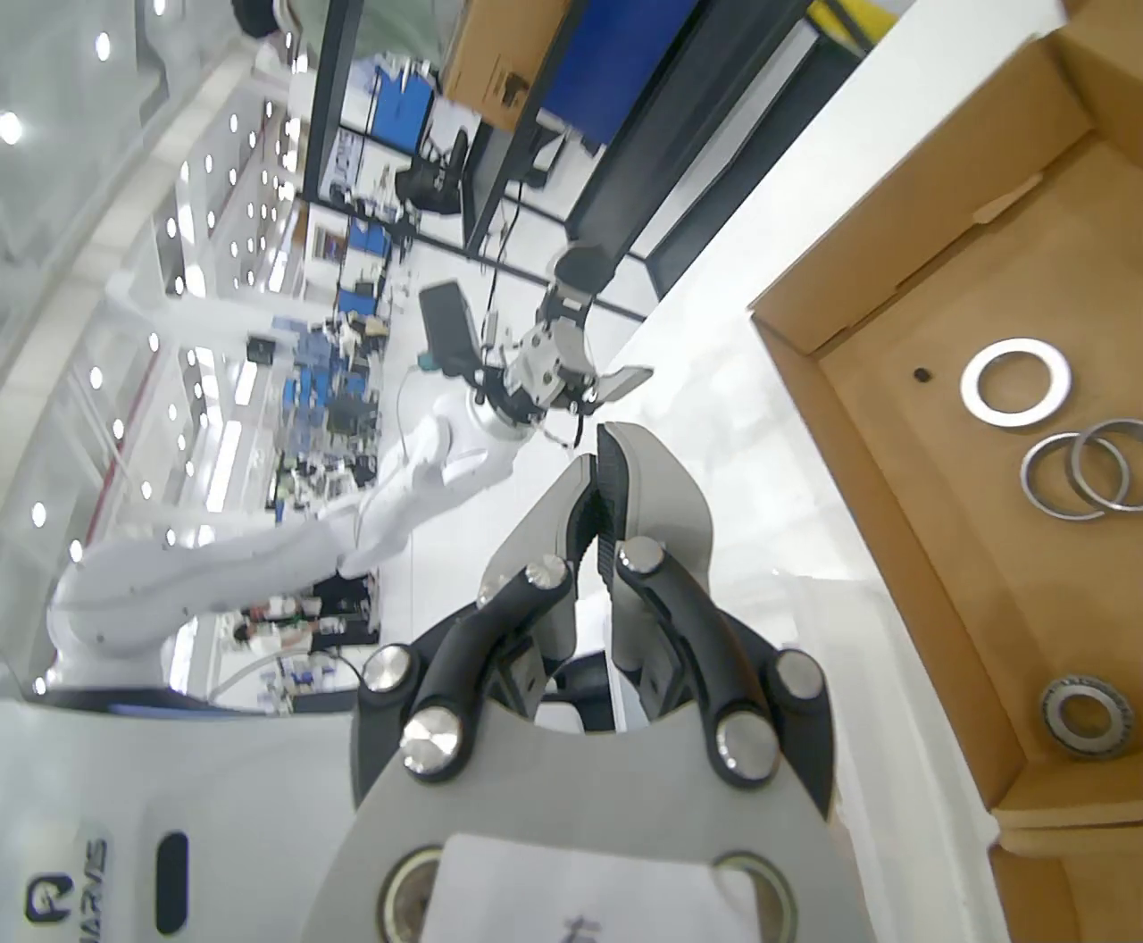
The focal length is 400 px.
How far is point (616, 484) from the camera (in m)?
0.108
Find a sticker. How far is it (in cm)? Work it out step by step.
Location: (571, 892)
Edge pixels: (433, 888), (756, 888)
Apparent size = 756 - 433 = 323 px
Real size ≈ 3.6 cm
Depth = focal length × real size / apparent size = 400 × 3.6 / 323 = 4.5 cm
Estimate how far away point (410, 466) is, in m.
0.437
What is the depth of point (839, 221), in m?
0.250
